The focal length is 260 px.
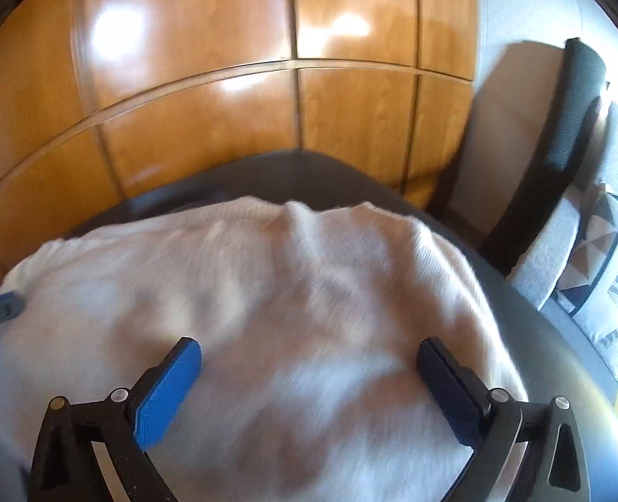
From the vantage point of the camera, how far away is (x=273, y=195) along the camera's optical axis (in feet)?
1.058

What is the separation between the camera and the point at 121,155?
0.375 meters

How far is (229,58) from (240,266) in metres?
0.432

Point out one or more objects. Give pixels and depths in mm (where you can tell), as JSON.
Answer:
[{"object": "white wall", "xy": [520, 15]}, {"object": "dark round table", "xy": [566, 363]}, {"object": "wood-panelled cabinet doors", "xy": [210, 122], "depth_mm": 434}]

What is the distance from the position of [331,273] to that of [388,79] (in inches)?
24.64

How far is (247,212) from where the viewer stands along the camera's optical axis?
8.32 inches

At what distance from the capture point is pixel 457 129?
76.4 centimetres

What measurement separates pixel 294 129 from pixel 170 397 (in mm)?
550

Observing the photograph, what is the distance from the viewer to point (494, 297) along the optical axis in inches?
7.13

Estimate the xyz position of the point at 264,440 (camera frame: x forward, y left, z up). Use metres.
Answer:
(0.084, 0.018, -0.075)

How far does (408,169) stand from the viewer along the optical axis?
0.775 metres

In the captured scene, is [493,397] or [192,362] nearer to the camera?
[493,397]

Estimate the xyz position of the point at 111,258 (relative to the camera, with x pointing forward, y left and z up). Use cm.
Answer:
(17.4, 16.5, -0.3)

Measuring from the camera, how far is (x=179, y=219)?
219 millimetres

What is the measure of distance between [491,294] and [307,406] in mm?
185

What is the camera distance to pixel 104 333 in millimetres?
123

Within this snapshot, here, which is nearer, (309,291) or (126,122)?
(309,291)

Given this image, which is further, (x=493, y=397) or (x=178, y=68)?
(x=178, y=68)
